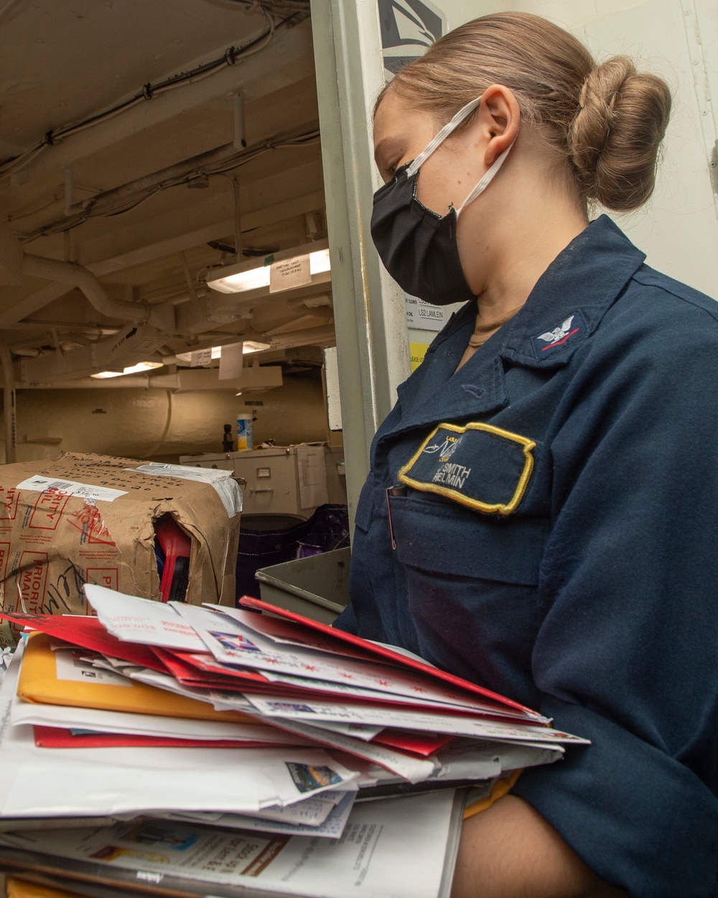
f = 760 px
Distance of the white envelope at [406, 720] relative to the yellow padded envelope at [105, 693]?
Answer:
0.191 metres
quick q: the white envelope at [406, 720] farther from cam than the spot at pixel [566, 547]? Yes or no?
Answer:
no
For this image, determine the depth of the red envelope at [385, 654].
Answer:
0.510 metres
